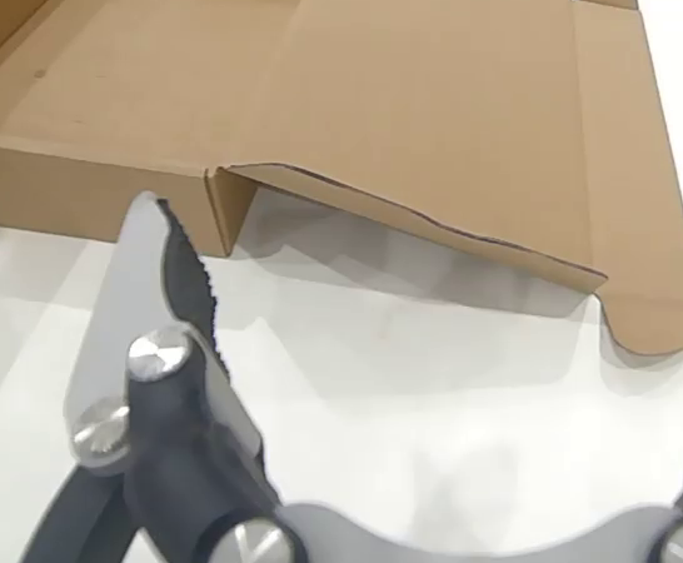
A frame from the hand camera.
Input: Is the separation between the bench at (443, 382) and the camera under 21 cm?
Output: No
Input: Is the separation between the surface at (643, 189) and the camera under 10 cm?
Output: No
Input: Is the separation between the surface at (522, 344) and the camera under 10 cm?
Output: No
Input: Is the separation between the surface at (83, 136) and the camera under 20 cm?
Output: No
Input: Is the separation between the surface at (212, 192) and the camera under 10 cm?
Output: No
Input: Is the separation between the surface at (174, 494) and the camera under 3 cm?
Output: No
